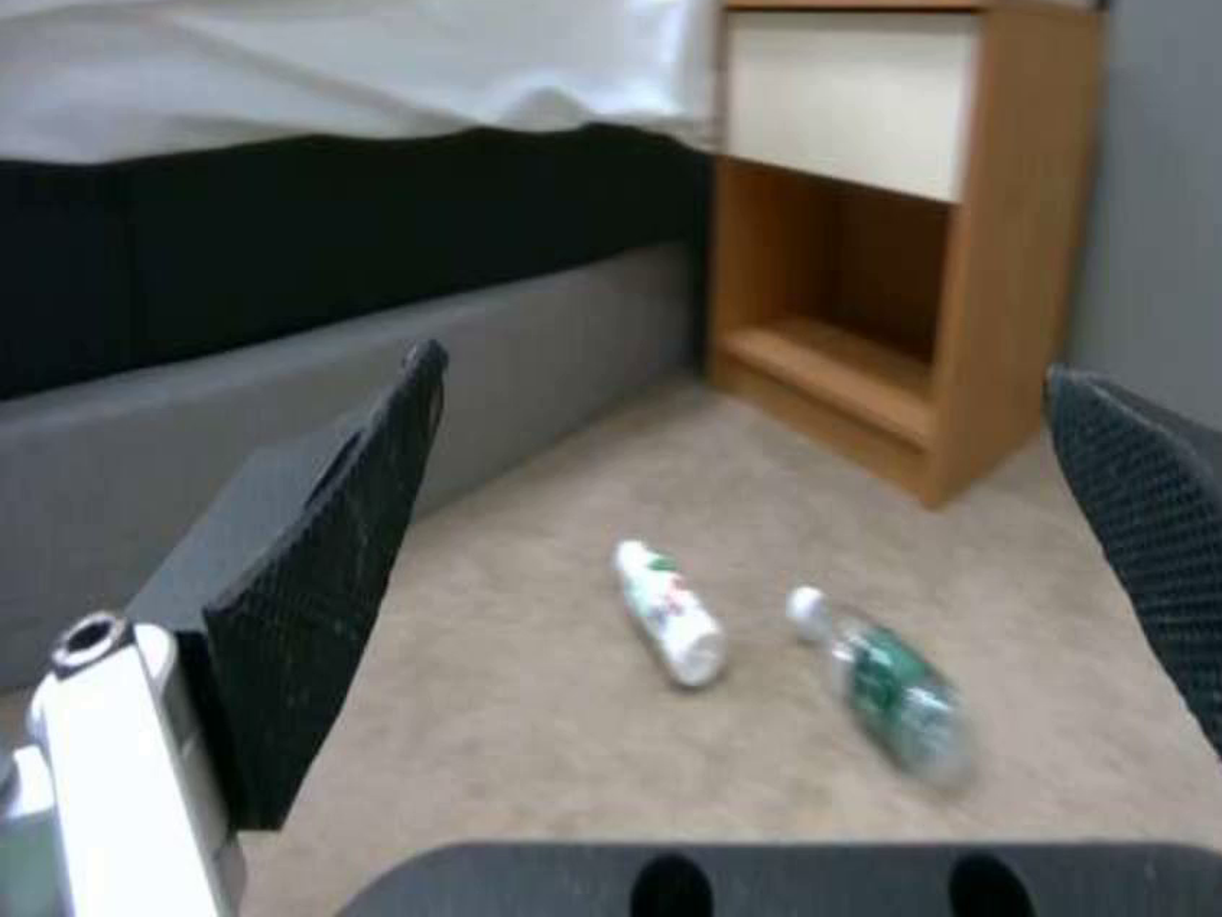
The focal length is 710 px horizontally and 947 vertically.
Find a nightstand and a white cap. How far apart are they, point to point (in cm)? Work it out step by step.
Nightstand: at (903, 163), depth ≈ 79.3 cm
White cap: at (806, 608), depth ≈ 63.7 cm
Gap across the image ≈ 36.8 cm
Depth gap = 79.3 - 63.7 = 15.6 cm
Straight-line distance = √(gap across the image² + depth gap²) = √(36.8² + 15.6²) = 40.0 cm
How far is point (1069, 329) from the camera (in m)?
1.038
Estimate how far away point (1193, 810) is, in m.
0.509
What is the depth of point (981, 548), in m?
0.777
